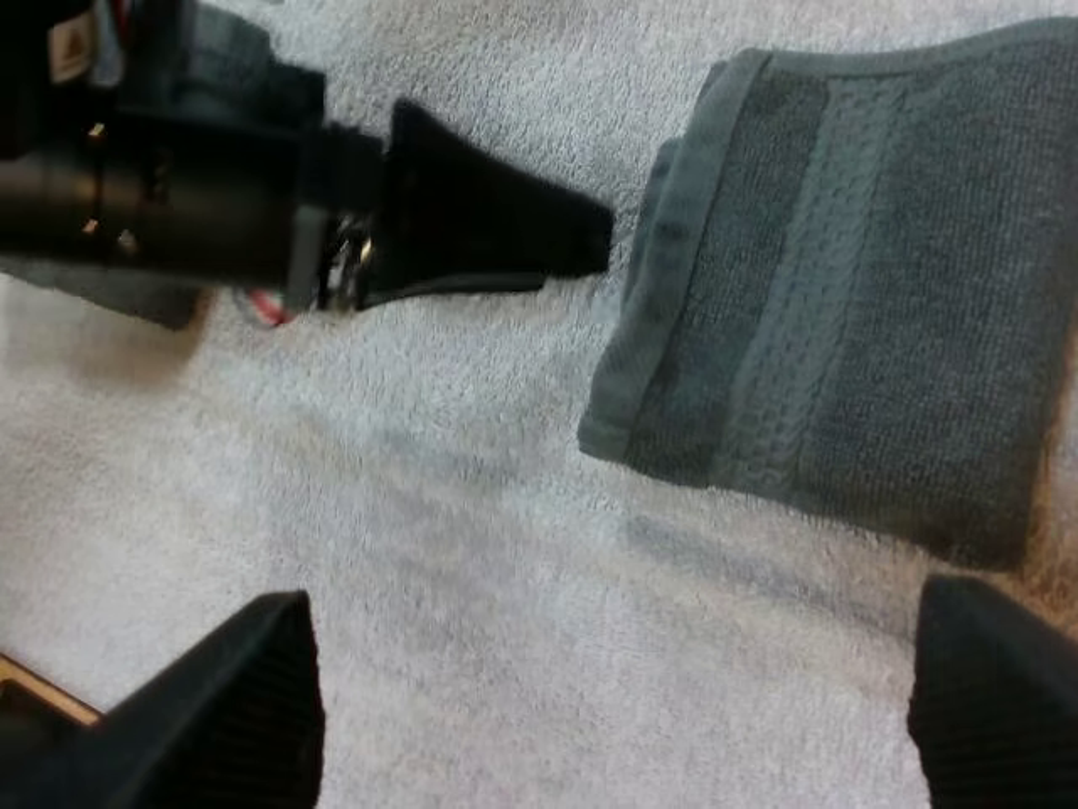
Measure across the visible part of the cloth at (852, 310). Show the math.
Physical span ≈ 15.2 cm
Opposite edges: (797, 507), (926, 49)
Span in the image = sqrt((926 - 797)^2 + (507 - 49)^2) = 476 px
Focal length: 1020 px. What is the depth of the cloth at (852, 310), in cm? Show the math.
Distance from the camera = focal length * physical span / span in the image = 1020 * 15.2 / 476 = 32.6 cm
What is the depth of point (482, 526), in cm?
40.4
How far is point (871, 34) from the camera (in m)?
0.359
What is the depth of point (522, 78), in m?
0.426
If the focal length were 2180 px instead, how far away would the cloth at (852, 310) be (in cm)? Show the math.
Distance from the camera = focal length * physical span / span in the image = 2180 * 15.2 / 476 = 69.6 cm
